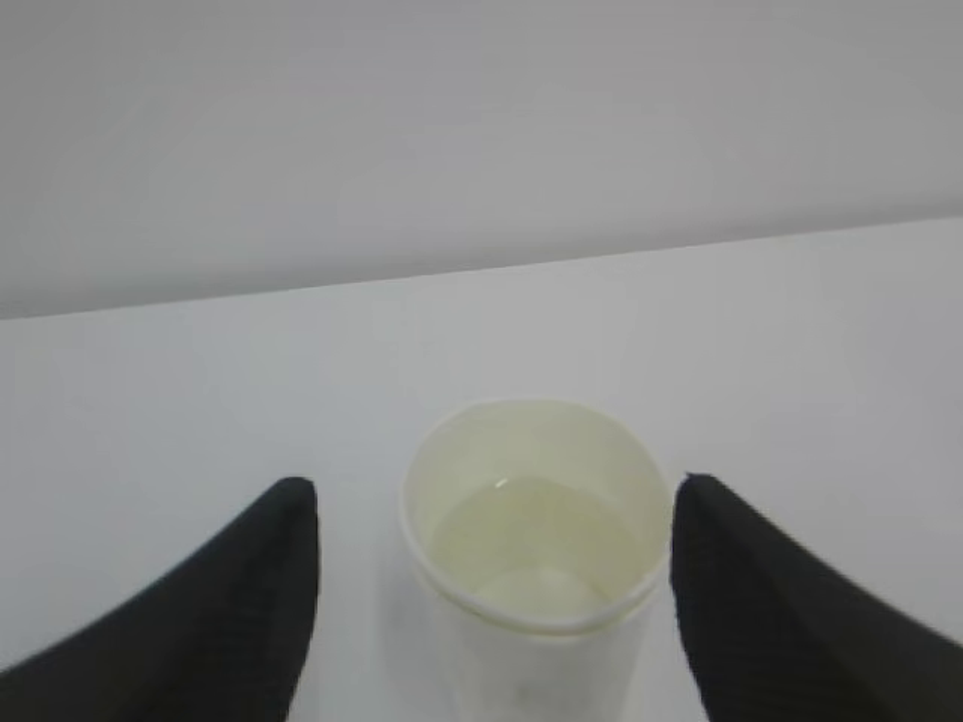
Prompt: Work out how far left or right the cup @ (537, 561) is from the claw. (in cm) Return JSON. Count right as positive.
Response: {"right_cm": 1.5}

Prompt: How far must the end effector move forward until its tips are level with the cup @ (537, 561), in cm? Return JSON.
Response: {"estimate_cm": 8.9}

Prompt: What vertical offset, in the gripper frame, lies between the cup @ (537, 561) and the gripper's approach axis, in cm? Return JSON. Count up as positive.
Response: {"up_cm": -7.5}

